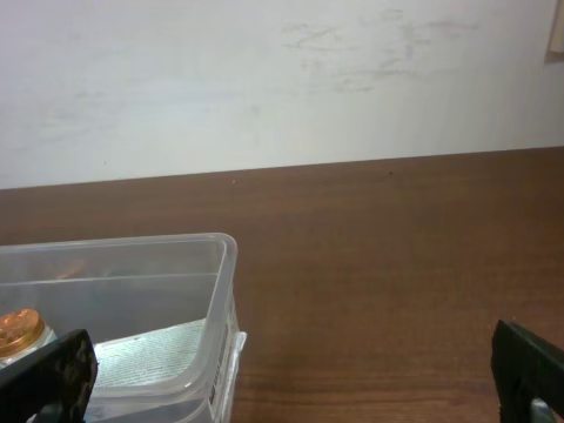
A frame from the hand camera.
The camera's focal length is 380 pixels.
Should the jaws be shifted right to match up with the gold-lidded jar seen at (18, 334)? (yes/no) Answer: no
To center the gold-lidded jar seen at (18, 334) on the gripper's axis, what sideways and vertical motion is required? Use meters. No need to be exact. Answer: 0.19 meters to the left / 0.13 meters down
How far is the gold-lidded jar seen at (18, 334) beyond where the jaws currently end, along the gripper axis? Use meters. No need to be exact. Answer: 0.14 meters
